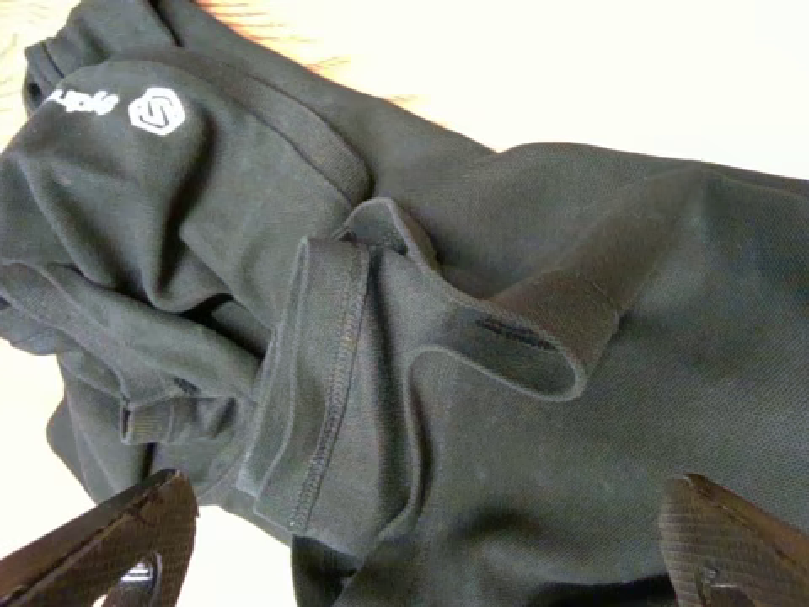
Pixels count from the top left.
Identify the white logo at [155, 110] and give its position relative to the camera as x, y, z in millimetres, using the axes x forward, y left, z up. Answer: (197, 98, 69)
